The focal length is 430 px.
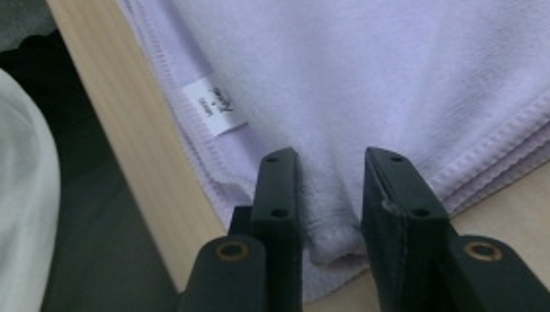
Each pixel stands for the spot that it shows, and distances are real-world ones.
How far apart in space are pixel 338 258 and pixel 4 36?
1.658m

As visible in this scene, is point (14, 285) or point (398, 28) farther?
point (14, 285)

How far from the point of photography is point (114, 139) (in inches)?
7.08

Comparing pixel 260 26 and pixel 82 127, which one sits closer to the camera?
pixel 260 26

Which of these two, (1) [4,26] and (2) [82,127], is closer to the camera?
(2) [82,127]

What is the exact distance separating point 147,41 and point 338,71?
9.4cm

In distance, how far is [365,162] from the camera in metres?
0.098

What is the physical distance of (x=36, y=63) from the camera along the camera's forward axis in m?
0.356

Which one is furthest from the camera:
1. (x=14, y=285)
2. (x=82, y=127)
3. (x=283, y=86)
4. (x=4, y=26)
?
(x=4, y=26)

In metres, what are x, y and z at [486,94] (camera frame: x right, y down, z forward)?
(0.059, -0.017, 0.115)

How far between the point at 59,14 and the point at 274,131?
17.1 cm

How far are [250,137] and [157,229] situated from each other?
47 mm

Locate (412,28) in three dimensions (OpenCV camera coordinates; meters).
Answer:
(0.048, -0.044, 0.144)

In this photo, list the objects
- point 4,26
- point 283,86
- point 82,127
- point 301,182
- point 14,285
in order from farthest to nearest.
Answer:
point 4,26 → point 82,127 → point 14,285 → point 283,86 → point 301,182

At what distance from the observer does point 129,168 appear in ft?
0.557

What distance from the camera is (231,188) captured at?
0.468 ft

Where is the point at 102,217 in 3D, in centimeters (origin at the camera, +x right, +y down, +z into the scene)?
(-9.8, 3.5, 24.5)

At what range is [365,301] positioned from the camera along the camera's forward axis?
11.8 centimetres

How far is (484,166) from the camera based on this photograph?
10.2cm

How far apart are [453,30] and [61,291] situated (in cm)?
22.2

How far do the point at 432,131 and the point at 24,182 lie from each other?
0.805 ft

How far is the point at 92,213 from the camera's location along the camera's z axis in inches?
9.74

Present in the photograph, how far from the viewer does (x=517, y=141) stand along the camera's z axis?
10.2cm
